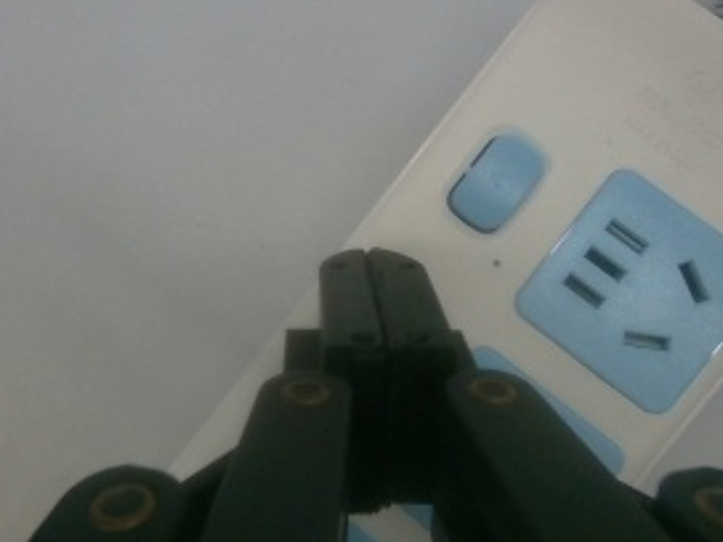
<question>Keeping the power strip located at [633, 184] visible while masking the blue button located at [490, 192], from which side of the image should a card slide in: left or right?</question>
<answer>left</answer>
<question>After a horizontal flip of the picture, would the blue button located at [490, 192] sit further to the left or right than the power strip located at [633, 184]?</question>
<answer>right</answer>
